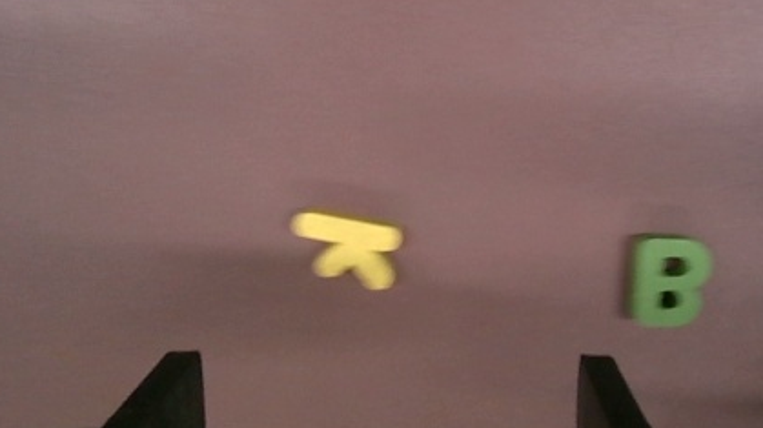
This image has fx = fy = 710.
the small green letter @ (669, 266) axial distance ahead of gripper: 0.083 metres
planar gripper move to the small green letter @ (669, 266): right by 0.092 metres and up by 0.008 metres
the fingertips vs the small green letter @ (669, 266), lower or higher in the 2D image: lower
